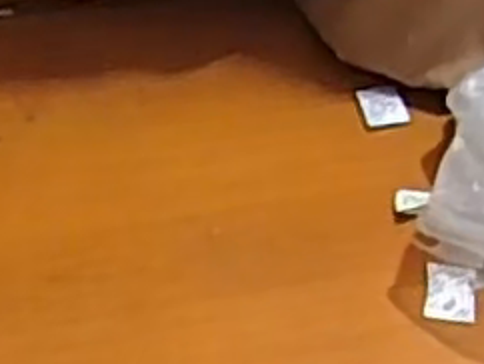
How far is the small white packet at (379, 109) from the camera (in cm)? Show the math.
Opposite edges: (357, 108), (409, 109)
True span ≈ 3.5 cm
Span in pixels = √((409 - 357)² + (109 - 108)²) = 52 px
Focal length ≈ 1220 px
Depth = focal length × true span / span in pixels = 1220 × 3.5 / 52 = 82.1 cm
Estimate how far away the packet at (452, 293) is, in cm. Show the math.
Opposite edges: (448, 264), (449, 324)
True span ≈ 3.6 cm
Span in pixels = √((449 - 448)² + (324 - 264)²) = 60 px
Depth = focal length × true span / span in pixels = 1220 × 3.6 / 60 = 73.2 cm
